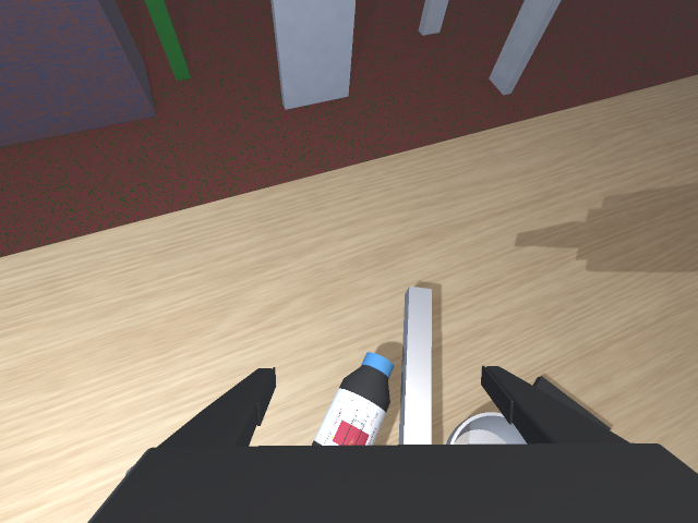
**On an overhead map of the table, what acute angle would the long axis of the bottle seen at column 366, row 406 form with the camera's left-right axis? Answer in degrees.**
64 deg

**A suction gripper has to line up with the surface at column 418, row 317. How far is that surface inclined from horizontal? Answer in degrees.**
0 deg

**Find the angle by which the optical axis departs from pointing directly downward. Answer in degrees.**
28 deg

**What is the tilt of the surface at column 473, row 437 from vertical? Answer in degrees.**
90 deg

